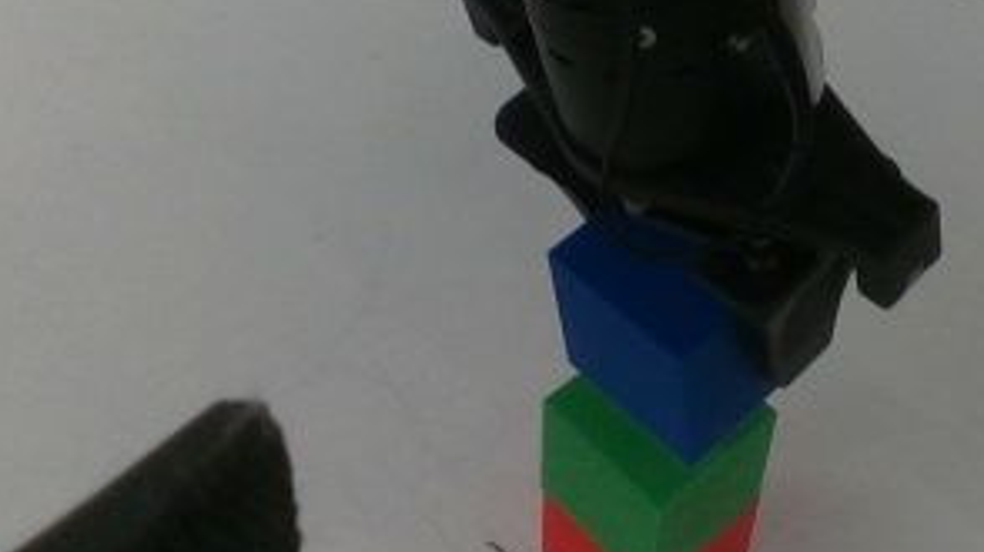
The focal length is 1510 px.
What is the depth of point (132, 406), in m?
0.535
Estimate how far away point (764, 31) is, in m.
0.292
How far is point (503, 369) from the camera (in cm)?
56.1
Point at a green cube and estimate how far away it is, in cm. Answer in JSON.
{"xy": [650, 503], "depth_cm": 41.2}
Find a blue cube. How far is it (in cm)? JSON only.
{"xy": [657, 349], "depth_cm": 36.1}
